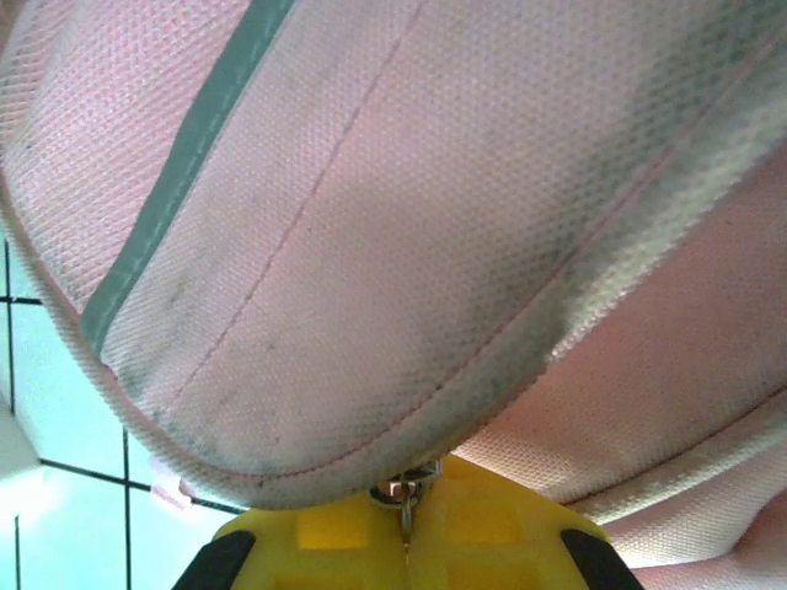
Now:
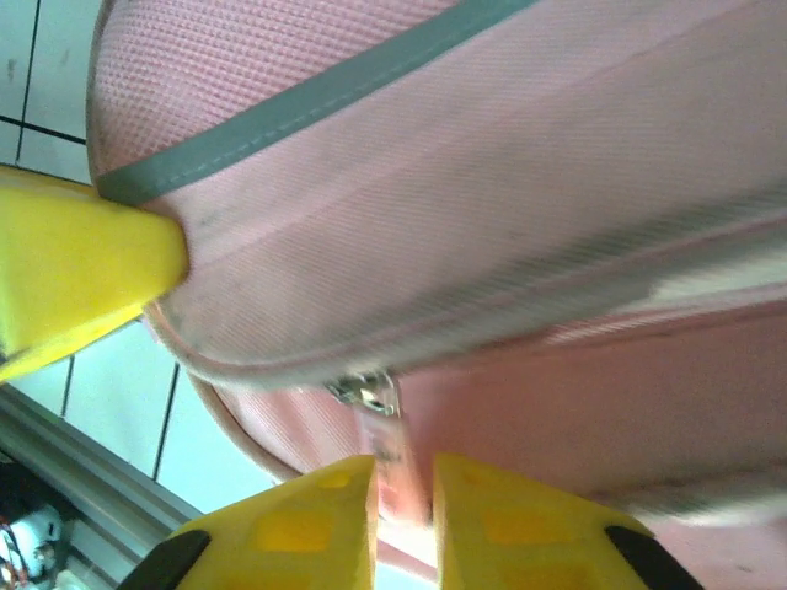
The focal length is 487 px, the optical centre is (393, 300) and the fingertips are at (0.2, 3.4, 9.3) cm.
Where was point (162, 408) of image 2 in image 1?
[123, 557]
